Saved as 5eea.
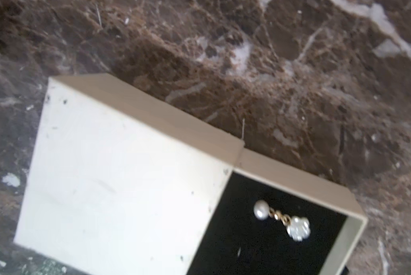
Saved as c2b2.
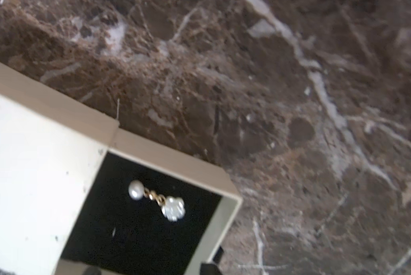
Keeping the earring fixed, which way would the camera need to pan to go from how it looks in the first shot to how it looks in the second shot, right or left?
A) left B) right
B
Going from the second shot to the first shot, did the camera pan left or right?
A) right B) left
B
